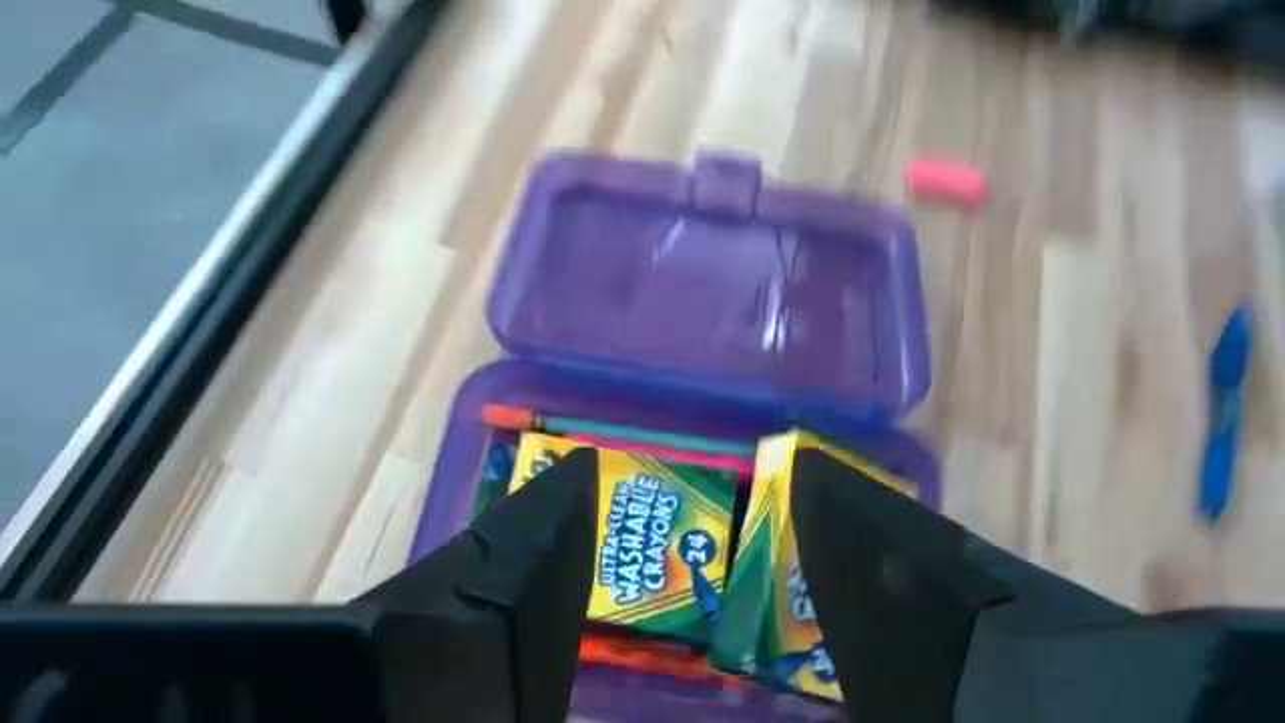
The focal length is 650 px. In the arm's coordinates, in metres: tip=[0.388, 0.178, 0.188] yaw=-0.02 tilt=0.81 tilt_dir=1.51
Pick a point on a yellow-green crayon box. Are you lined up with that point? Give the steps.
Yellow-green crayon box: pixel (667, 503)
Going straight down, the gripper lands at: (654, 603)
Error right in the picture: about 0.006 m
Error up in the picture: about 0.041 m
Picture right, in the arm's axes = (cos(yaw), sin(yaw)) = (cos(-0.02), sin(-0.02)) = (1.000, -0.020)
Picture up, in the arm's axes = (-sin(yaw), cos(yaw)) = (0.020, 1.000)
Move = error right * picture right + error up * picture up = 0.006 * (1.000, -0.020) + 0.041 * (0.020, 1.000) = (0.007, 0.041) m
Target = tip + move = (0.388, 0.178) + (0.007, 0.041) = (0.395, 0.219) m
Distance to move = sqrt(0.007^2 + 0.041^2) = 0.042 m
Lined up (within 0.02 m)? 0.042 >= 0.02, so no
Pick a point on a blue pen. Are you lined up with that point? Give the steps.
Blue pen: pixel (1229, 360)
Going straight down, the gripper lands at: (654, 603)
Error right in the picture: about 0.329 m
Error up in the picture: about 0.135 m
Picture right, in the arm's axes = (cos(yaw), sin(yaw)) = (cos(-0.02), sin(-0.02)) = (1.000, -0.020)
Picture up, in the arm's axes = (-sin(yaw), cos(yaw)) = (0.020, 1.000)
Move = error right * picture right + error up * picture up = 0.329 * (1.000, -0.020) + 0.135 * (0.020, 1.000) = (0.332, 0.128) m
Target = tip + move = (0.388, 0.178) + (0.332, 0.128) = (0.720, 0.306) m
Distance to move = sqrt(0.332^2 + 0.128^2) = 0.356 m
Lined up (within 0.02 m)? 0.356 >= 0.02, so no
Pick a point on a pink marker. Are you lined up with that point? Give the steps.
Pink marker: pixel (944, 179)
Going straight down, the gripper lands at: (654, 603)
Error right in the picture: about 0.184 m
Error up in the picture: about 0.254 m
Picture right, in the arm's axes = (cos(yaw), sin(yaw)) = (cos(-0.02), sin(-0.02)) = (1.000, -0.020)
Picture up, in the arm's axes = (-sin(yaw), cos(yaw)) = (0.020, 1.000)
Move = error right * picture right + error up * picture up = 0.184 * (1.000, -0.020) + 0.254 * (0.020, 1.000) = (0.189, 0.250) m
Target = tip + move = (0.388, 0.178) + (0.189, 0.250) = (0.577, 0.428) m
Distance to move = sqrt(0.189^2 + 0.250^2) = 0.313 m
Lined up (within 0.02 m)? 0.313 >= 0.02, so no
